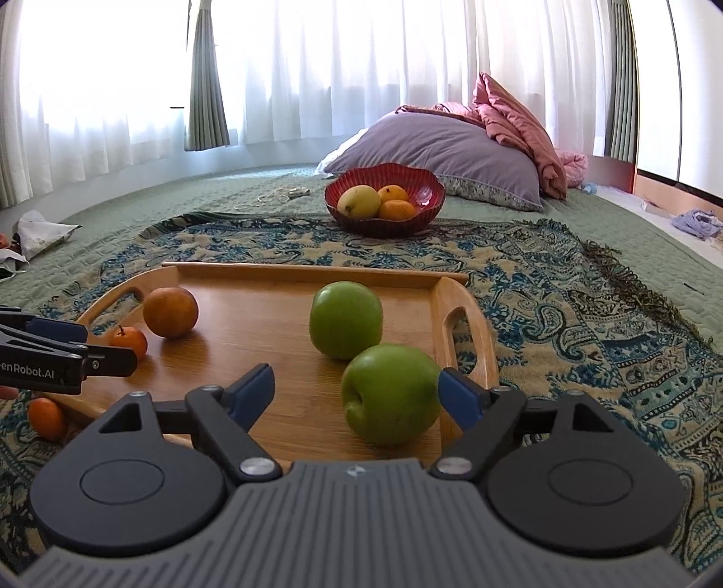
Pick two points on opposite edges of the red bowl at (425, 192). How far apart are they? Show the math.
Real span ≈ 21.2 cm
Edge pixels: (325, 200), (443, 200)
Span in the image = 443 - 325 = 118 px
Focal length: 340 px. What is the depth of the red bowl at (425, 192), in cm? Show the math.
Depth = focal length · real span / span in the image = 340 · 21.2 / 118 = 61.1 cm
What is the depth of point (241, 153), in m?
1.736
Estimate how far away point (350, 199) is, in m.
0.550
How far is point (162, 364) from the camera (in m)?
0.242
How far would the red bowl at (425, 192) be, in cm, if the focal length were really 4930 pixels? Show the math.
Depth = focal length · real span / span in the image = 4930 · 21.2 / 118 = 885.7 cm
